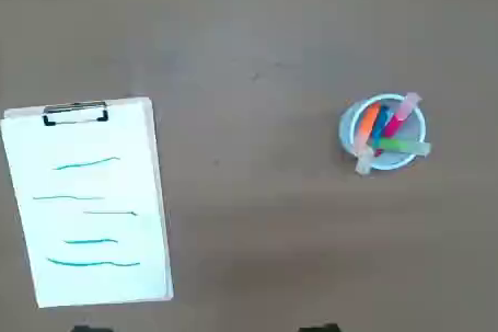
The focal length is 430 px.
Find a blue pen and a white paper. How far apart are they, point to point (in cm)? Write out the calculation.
Blue pen: at (381, 122), depth ≈ 54.6 cm
White paper: at (84, 207), depth ≈ 64.0 cm
Offset in the image plane ≈ 43.1 cm
Depth offset = 64.0 - 54.6 = 9.4 cm
Distance = sqrt(offset in the image plane^2 + depth offset^2) = sqrt(43.1^2 + 9.4^2) = 44.1 cm
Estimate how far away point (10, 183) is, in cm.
63.9
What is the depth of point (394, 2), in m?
0.565
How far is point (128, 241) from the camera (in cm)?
64.7
